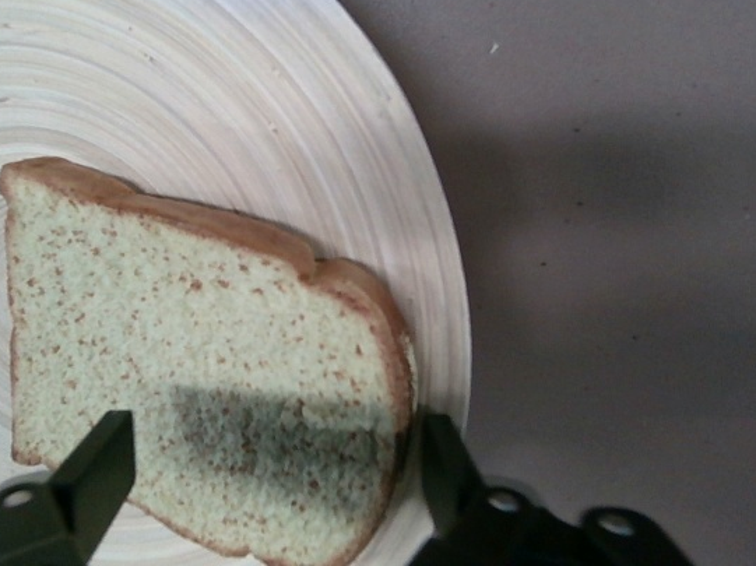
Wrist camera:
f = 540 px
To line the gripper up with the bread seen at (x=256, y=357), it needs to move six millimetres to the left.
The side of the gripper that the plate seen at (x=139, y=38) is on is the left.
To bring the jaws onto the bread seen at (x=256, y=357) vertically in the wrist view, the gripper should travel twenty-seven millimetres up.
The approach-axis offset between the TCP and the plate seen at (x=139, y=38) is six millimetres.
